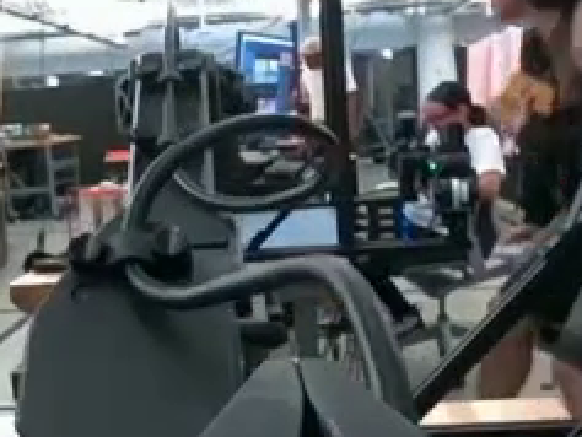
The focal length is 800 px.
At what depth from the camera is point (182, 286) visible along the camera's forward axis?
21.9cm

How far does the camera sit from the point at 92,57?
17.936ft

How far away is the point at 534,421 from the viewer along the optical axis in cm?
81.5

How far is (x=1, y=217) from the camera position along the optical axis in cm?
551.2

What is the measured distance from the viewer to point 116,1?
5.300m

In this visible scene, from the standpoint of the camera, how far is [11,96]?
17.775ft

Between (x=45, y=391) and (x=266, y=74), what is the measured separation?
3.145 meters

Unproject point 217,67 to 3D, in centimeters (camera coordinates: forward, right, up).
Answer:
(48.9, -4.6, 9.2)

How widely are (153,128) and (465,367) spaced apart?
432 mm

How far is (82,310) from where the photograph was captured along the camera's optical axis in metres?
0.211

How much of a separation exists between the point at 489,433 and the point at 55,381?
26.39 inches

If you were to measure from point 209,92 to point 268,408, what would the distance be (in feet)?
1.271

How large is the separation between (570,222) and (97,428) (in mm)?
612

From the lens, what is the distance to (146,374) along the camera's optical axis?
0.197 metres

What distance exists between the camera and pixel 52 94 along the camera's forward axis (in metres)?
5.418

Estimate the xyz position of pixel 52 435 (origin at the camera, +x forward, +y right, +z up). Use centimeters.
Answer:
(18.6, -5.8, -5.3)

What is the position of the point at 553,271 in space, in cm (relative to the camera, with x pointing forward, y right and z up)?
(72.2, 23.1, -4.8)
